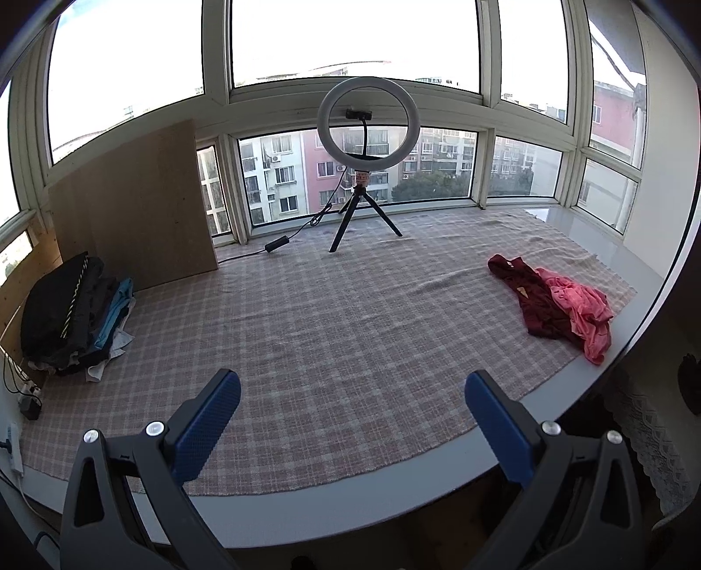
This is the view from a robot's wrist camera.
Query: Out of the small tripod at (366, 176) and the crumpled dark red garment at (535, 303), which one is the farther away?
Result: The small tripod
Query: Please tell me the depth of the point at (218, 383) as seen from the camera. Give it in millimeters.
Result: ~96 millimeters
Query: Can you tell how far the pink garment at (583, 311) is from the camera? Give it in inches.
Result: ~16.2 inches
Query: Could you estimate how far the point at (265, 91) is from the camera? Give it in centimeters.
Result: ~53.8 centimeters
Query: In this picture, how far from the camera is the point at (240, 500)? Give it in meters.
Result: ~0.246 meters
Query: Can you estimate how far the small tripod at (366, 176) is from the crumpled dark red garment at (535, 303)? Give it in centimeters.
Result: ~50.7 centimeters
